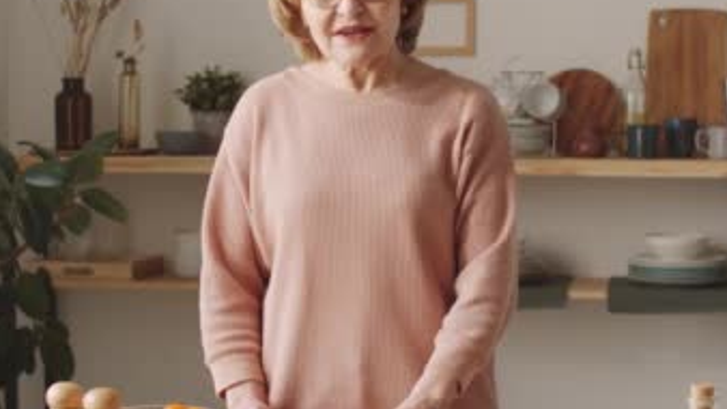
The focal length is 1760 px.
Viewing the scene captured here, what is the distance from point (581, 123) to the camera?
15.4 ft

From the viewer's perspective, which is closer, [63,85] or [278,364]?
[278,364]

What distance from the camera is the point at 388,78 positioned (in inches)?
96.3

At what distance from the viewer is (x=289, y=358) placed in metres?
2.43

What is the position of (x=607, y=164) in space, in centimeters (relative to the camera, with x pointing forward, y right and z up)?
(447, 62, 10)

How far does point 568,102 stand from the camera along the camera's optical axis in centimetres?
471

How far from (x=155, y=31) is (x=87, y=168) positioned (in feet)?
2.73

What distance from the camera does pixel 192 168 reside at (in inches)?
183

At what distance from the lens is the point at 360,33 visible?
7.60 feet

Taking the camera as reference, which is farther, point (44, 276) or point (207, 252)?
point (44, 276)

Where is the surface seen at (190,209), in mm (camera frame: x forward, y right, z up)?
(4982, -489, -15)

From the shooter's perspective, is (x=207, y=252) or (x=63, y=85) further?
(x=63, y=85)

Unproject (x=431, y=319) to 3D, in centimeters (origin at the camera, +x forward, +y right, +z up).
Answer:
(240, 9, -16)

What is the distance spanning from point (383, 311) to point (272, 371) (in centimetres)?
20

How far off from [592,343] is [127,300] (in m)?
1.32

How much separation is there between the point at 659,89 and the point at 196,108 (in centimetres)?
124

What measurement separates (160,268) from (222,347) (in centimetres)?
250

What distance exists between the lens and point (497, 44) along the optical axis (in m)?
4.75

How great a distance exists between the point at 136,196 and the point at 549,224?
117 cm

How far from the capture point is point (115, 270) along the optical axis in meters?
4.71

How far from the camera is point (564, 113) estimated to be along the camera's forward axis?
4.71m
